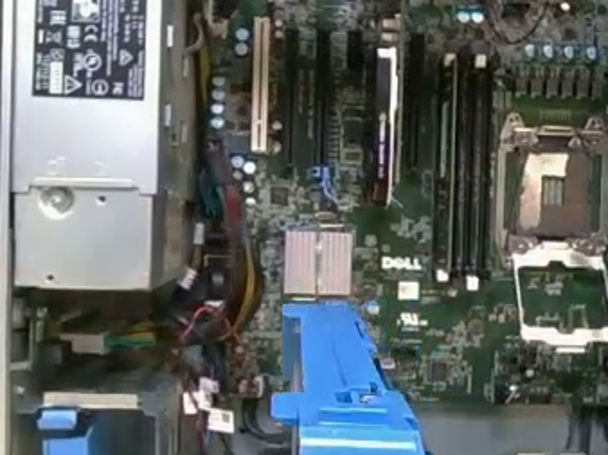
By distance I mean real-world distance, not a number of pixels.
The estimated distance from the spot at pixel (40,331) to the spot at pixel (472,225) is 28cm.
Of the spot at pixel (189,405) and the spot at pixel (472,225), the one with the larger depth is the spot at pixel (472,225).
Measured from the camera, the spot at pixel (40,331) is 35cm away.
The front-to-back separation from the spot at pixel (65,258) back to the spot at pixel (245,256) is 8cm.
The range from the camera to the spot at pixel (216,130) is 47cm.
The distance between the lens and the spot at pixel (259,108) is 47cm.
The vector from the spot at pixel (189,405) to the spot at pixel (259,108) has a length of 19cm.
